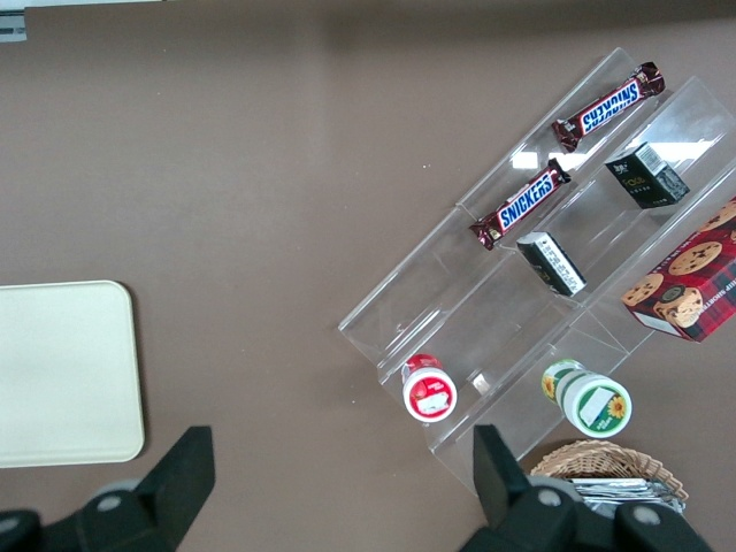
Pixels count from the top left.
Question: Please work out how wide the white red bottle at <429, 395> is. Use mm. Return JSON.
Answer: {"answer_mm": 46}

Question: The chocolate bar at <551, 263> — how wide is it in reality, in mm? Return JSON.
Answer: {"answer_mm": 35}

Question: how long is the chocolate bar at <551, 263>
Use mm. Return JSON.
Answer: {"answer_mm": 76}

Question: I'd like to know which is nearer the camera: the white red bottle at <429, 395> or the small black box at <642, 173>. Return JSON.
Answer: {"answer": "white red bottle"}

